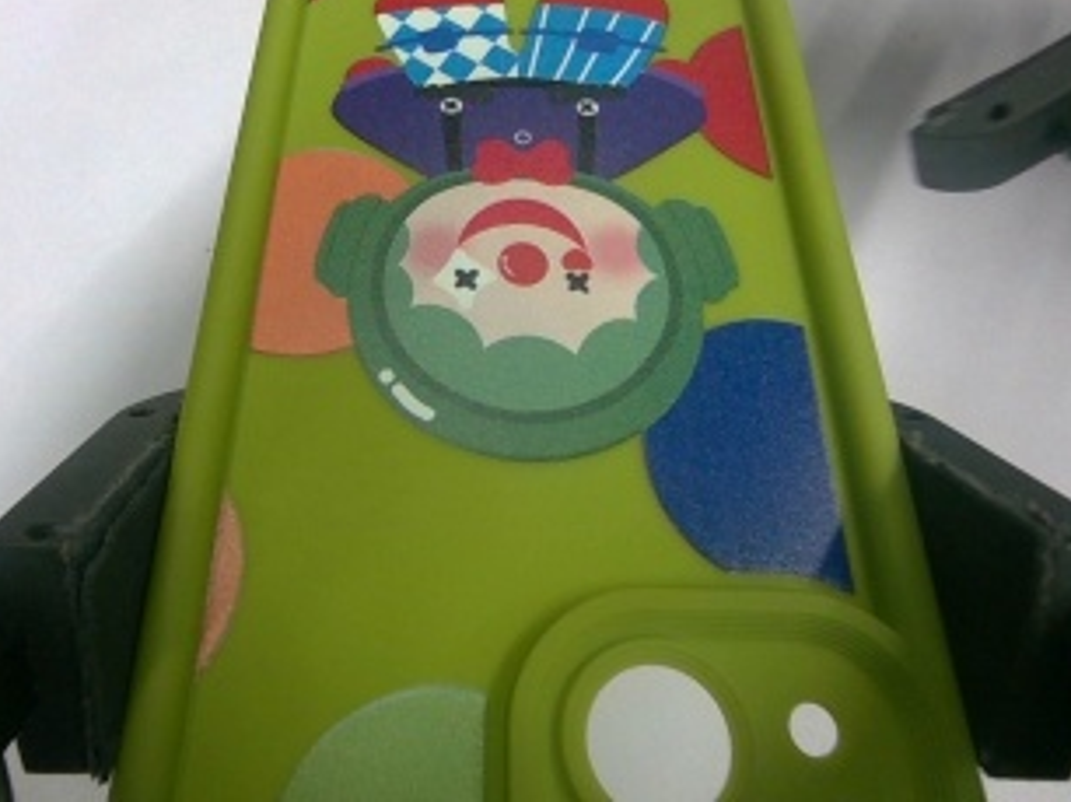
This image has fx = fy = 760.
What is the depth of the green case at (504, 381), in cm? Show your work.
Actual size ≈ 6.6 cm
Endpoints: (194, 381), (880, 381)
Size in the image = 880 - 194 = 686 px
Depth = focal length · actual size / size in the image = 760 · 6.6 / 686 = 7.3 cm
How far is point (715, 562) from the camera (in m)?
0.068
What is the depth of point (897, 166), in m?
0.220
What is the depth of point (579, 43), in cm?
9.3
